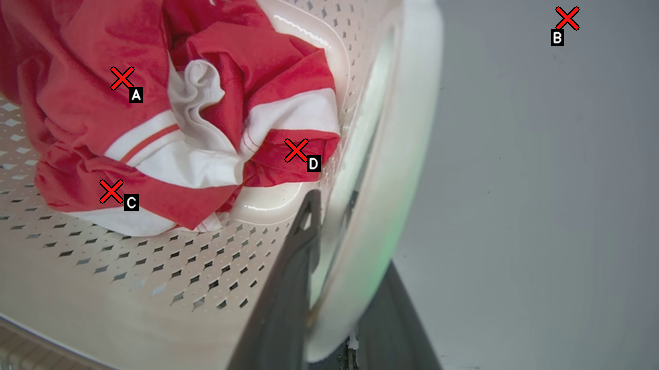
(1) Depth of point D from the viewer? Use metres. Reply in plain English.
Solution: Roughly 0.218 m from the viewpoint.
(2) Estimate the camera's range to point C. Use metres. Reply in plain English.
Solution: It's about 0.168 m away.
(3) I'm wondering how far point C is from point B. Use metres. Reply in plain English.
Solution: They're about 0.588 m apart.
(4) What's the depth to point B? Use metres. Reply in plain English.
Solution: Somewhere near 0.352 m.
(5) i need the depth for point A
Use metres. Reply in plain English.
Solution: Point A sits about 0.148 m away.
